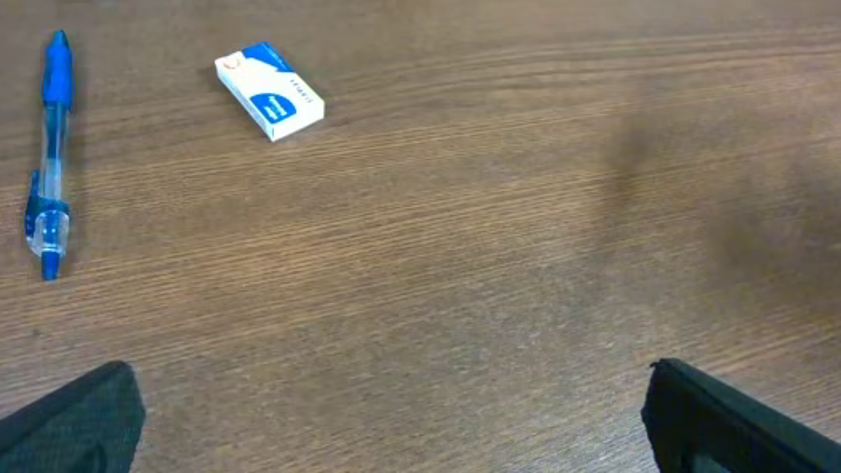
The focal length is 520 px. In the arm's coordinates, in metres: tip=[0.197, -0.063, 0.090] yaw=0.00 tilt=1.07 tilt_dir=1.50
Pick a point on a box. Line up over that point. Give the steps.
Box: at (282, 103)
Spot straight below the gripper: (351, 470)
Offset right in the picture ~ -0.045 m
Offset up in the picture ~ 0.156 m
Picture right, in the arm's axes = (cos(yaw), sin(yaw)) = (cos(0.00), sin(0.00)) = (1.000, 0.000)
Picture up, in the arm's axes = (-sin(yaw), cos(yaw)) = (0.000, 1.000)
Move = offset right * picture right + offset up * picture up = -0.045 * (1.000, 0.000) + 0.156 * (0.000, 1.000) = (-0.045, 0.156) m
Target = tip + move = (0.197, -0.063) + (-0.045, 0.156) = (0.152, 0.093) m
Distance to move = sqrt((-0.045)**2 + 0.156**2) = 0.162 m
Lined up to begin with (within 0.02 m)? 0.162 >= 0.02, so no
